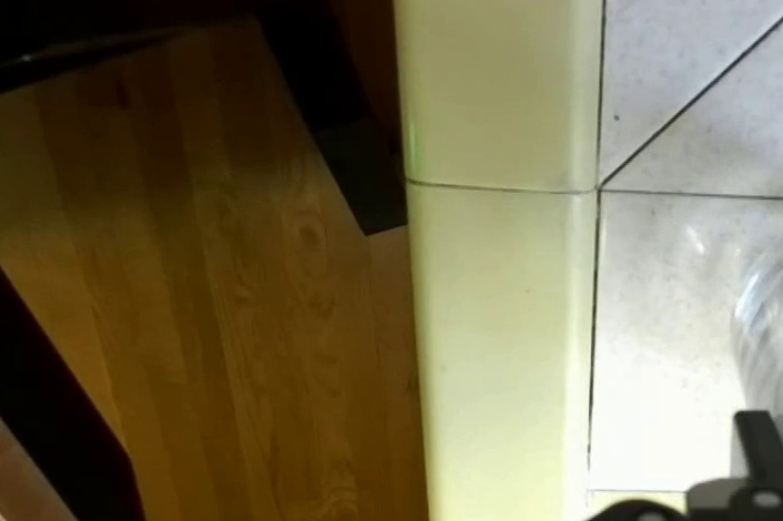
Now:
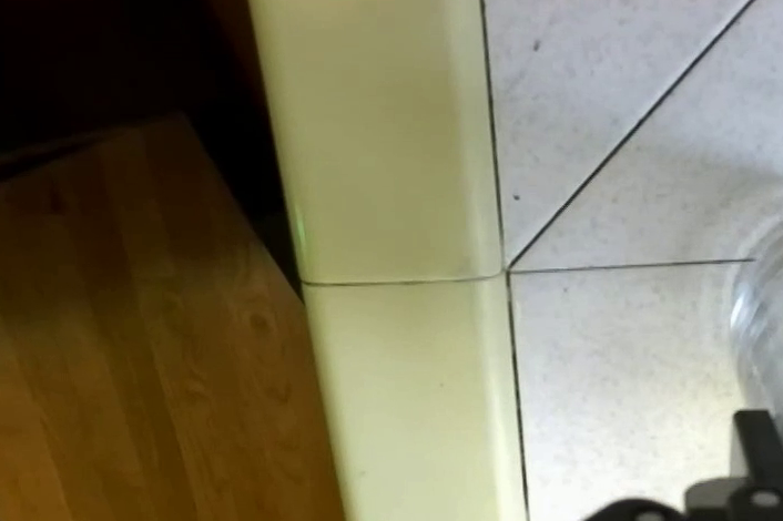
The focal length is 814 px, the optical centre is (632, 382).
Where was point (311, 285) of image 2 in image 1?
[416, 184]
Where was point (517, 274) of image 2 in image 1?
[608, 192]
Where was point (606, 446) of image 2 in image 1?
[671, 367]
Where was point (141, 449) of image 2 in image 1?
[186, 348]
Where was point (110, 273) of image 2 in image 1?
[169, 172]
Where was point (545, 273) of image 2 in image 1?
[634, 194]
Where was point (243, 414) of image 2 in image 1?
[286, 323]
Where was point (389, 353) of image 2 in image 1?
[481, 256]
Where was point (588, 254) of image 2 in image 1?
[678, 179]
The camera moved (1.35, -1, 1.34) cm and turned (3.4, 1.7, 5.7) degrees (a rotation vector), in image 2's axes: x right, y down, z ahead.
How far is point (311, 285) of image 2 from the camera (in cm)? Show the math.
Match in image 1: (416, 184)
Lens distortion: small
Without the rotation = (416, 184) rotated by (-3.4, -1.7, -5.7) degrees = (376, 256)
Parallax in x = 376 - 311 = 65 px
Pixels from centre = 376 - 632 = -256 px
Depth = (focal length · move right - pixels from centre · move ahead) / parallax = (814 · 1.35 - (-256) · 1.34) / 65 = (1098.9 - (-343.04)) / 65 = 1441.94 / 65 = 22.2 cm
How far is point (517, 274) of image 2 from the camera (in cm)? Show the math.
Match in image 1: (608, 192)
Lens distortion: small
Without the rotation = (608, 192) rotated by (-3.4, -1.7, -5.7) degrees = (568, 246)
Parallax in x = 568 - 517 = 51 px
Pixels from centre = 568 - 632 = -64 px
Depth = (focal length · move right - pixels from centre · move ahead) / parallax = (814 · 1.35 - (-64) · 1.34) / 51 = (1098.9 - (-85.76)) / 51 = 1184.66 / 51 = 23.2 cm
